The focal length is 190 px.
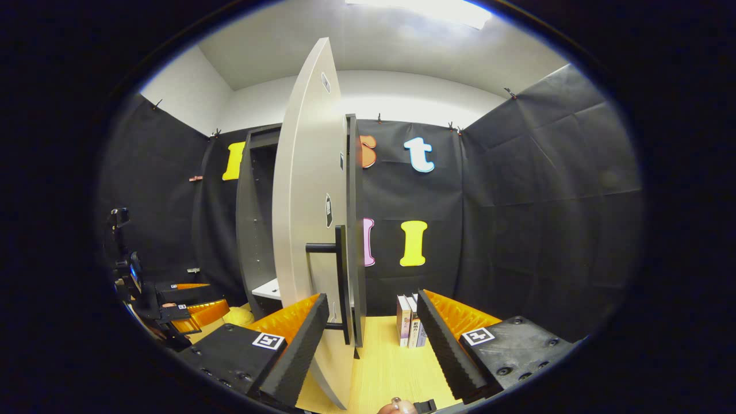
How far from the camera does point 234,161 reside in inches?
40.70

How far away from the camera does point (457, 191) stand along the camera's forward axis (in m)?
1.13

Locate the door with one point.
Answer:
[305, 201]

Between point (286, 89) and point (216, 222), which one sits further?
point (286, 89)

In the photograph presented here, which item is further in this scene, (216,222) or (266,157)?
(216,222)

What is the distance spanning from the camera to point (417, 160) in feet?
3.71

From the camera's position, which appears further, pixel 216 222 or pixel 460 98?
pixel 460 98

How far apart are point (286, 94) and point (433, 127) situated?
1.37 m

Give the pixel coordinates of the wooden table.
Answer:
(391, 362)

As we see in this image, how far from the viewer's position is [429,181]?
44.63 inches

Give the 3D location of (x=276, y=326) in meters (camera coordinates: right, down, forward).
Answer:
(-0.058, 0.081, 0.084)

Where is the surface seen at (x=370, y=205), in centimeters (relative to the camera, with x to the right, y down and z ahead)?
(0.9, -4.1, 109.7)

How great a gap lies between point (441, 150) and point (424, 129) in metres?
0.22

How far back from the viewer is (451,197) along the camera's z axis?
1.11 m

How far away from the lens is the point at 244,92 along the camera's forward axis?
1.26 metres

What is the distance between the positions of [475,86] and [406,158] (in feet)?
5.54

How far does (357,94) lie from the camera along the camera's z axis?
1307mm

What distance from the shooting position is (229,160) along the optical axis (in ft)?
3.39

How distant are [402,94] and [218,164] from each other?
1.68 meters
